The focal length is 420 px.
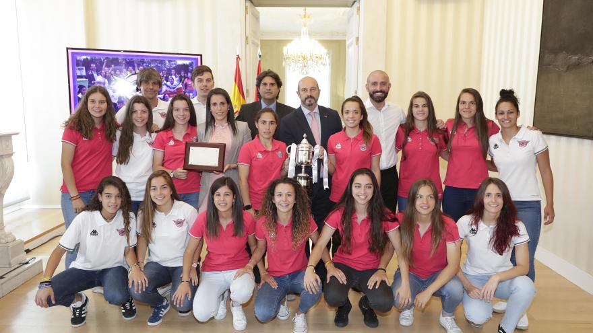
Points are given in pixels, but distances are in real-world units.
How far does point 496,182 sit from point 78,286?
2738 mm

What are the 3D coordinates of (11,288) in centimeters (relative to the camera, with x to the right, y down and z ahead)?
(-224, 96, 329)

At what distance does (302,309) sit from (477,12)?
189 inches

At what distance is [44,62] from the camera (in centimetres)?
554

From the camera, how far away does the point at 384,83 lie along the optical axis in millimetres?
3336

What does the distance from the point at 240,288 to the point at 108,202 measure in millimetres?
1023

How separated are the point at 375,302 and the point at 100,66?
13.7 feet

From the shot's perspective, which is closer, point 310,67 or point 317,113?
point 317,113

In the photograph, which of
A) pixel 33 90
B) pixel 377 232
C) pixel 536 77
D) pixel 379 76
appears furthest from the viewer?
pixel 33 90

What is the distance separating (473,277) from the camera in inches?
107

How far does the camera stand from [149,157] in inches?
125

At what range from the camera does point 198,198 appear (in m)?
3.33

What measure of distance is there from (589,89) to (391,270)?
2.22 meters

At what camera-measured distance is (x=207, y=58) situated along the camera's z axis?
5.80 meters

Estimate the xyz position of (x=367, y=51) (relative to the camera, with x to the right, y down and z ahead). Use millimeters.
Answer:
(953, -1545, 5621)

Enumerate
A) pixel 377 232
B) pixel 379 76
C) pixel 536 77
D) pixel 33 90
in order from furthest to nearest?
pixel 33 90 > pixel 536 77 > pixel 379 76 > pixel 377 232

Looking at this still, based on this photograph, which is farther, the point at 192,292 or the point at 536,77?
the point at 536,77

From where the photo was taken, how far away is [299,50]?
898 cm

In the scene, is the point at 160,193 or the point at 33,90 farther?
the point at 33,90

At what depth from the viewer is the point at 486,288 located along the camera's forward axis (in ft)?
8.34

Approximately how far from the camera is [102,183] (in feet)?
8.99

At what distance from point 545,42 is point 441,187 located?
1.95 meters

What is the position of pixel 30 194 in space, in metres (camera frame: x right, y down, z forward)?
(-3.63, 0.39, 5.73)
